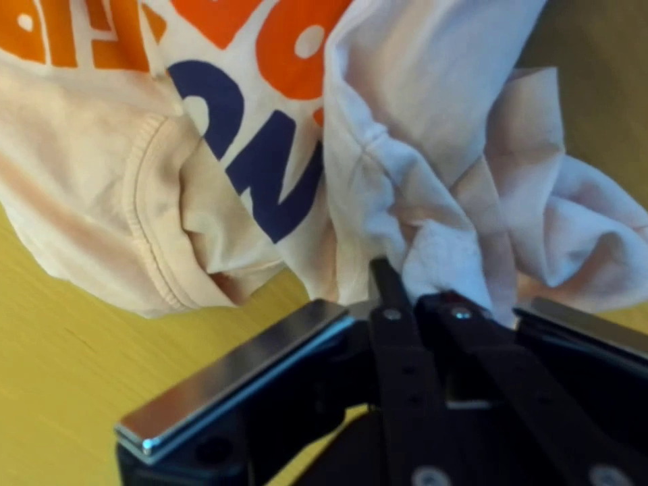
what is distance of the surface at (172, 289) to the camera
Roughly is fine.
The surface at (172, 289) appears at a camera distance of 8 in.
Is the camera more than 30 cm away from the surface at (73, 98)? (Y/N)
N
